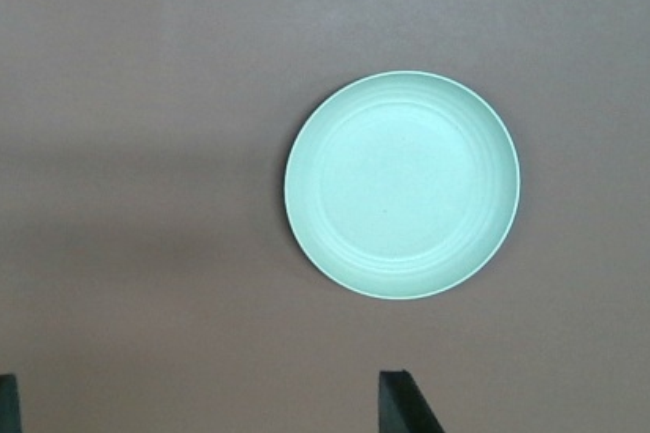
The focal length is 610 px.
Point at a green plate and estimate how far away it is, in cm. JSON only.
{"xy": [402, 173], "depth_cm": 60.7}
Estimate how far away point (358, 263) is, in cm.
61.6
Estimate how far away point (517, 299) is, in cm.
62.2
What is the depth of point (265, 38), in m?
0.597
